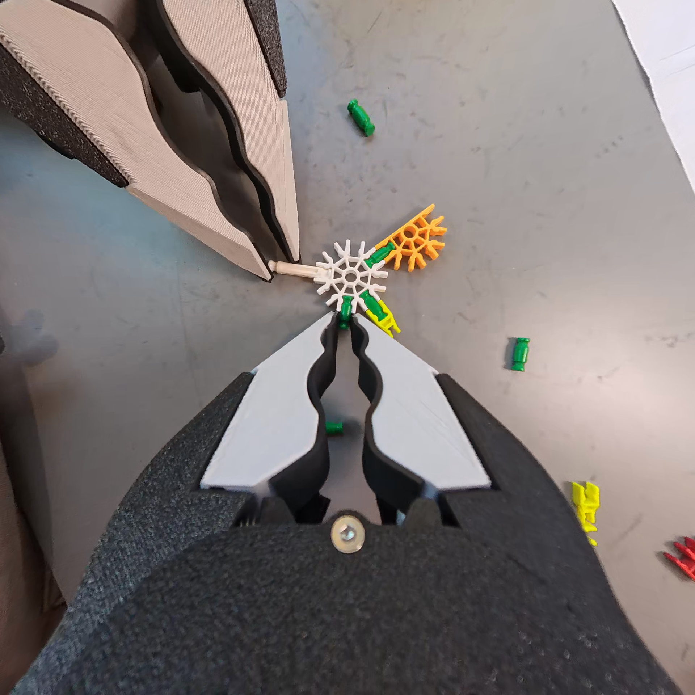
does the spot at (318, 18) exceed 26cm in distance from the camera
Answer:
no
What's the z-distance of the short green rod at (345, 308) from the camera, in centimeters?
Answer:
14.8cm
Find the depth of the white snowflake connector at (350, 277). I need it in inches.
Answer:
6.1in
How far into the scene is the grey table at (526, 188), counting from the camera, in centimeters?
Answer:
15.6cm
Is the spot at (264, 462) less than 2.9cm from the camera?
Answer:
no
